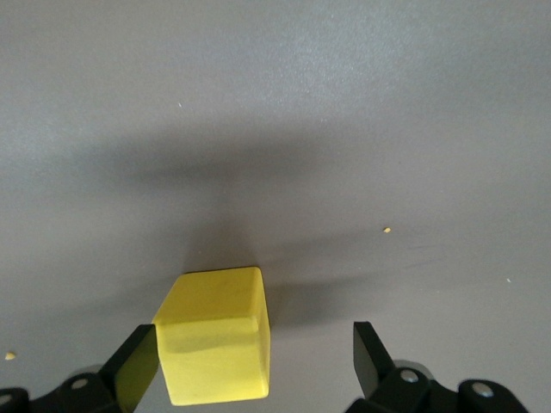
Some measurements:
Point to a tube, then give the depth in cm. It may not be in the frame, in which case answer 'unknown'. unknown
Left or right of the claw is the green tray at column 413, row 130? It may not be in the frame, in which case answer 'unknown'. unknown
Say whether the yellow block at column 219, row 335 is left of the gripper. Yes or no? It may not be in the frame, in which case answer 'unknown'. Yes.
